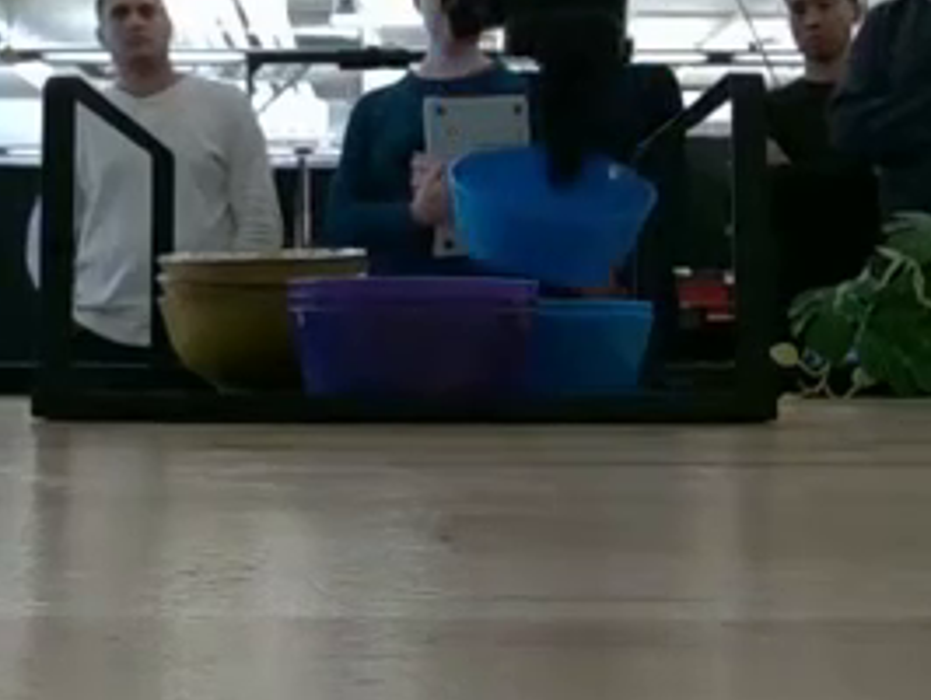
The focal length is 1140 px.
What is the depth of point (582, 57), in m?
0.610
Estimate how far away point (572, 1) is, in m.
0.672
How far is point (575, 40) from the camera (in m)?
0.610
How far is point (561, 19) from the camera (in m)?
0.613
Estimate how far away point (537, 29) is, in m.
0.615
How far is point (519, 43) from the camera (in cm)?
61.8
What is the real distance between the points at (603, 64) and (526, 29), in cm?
4.5
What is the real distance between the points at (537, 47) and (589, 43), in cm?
2.8
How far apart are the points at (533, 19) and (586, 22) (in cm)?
2.8
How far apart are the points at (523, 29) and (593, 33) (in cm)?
3.7
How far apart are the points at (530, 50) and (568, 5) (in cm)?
7.3
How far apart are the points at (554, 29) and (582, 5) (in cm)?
6.9
